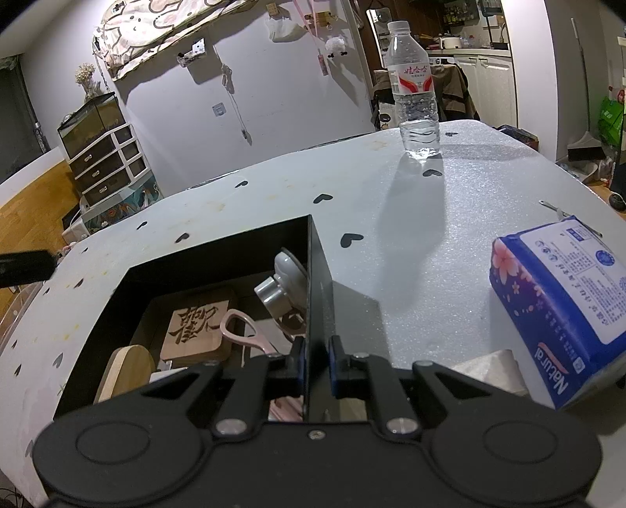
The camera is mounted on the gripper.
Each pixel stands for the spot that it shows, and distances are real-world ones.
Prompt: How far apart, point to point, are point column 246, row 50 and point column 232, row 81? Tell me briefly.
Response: approx 6.1 inches

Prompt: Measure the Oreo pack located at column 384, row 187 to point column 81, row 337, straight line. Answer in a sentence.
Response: I don't see an Oreo pack.

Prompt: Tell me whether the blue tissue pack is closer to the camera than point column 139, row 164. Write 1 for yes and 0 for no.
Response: 1

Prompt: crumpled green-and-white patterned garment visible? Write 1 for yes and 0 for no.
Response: 0

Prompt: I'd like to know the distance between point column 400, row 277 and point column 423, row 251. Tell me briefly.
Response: Around 1.5 inches.

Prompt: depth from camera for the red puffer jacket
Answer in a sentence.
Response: I don't see a red puffer jacket.

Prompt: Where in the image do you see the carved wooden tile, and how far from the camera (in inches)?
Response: column 198, row 326, 8.8 inches

